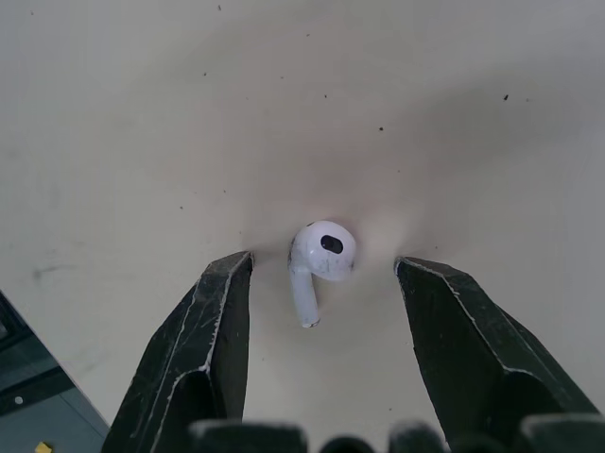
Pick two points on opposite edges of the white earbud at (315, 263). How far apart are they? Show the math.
Actual span ≈ 2.5 cm
Opposite edges: (293, 299), (341, 225)
Span in pixels = √((341 − 293)² + (299 − 225)²) = 88 px
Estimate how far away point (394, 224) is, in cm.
10.5
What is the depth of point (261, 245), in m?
0.108
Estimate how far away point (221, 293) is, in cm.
7.4
